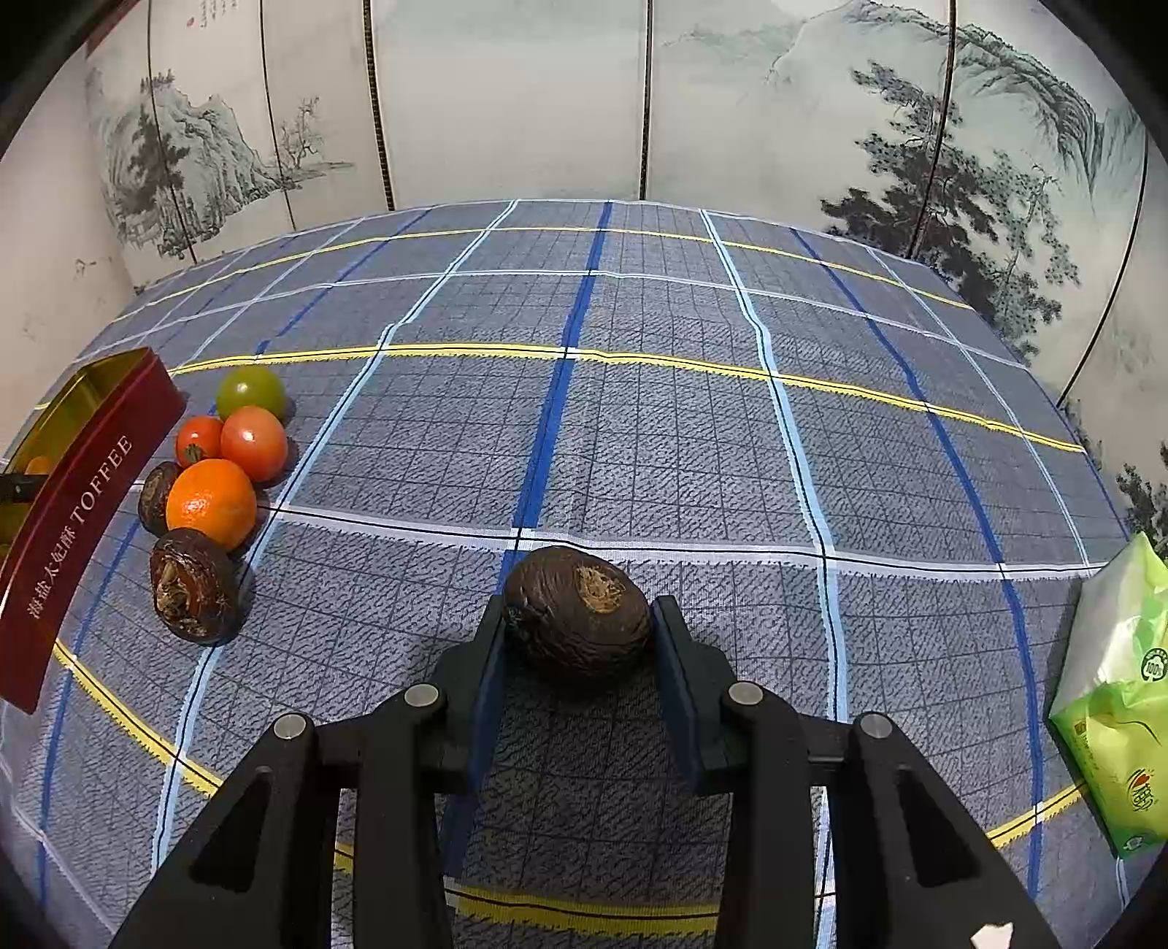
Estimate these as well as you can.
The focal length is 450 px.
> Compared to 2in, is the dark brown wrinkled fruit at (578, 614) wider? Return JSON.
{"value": false}
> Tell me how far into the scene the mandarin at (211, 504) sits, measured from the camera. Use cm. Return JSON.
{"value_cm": 12.2}
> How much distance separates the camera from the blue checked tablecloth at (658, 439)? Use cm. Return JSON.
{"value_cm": 17.5}
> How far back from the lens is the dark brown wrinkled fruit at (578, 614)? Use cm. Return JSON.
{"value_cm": 10.0}
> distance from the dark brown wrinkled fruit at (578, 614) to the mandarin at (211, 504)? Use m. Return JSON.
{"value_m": 0.137}
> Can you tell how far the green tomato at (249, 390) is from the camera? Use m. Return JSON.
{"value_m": 0.161}
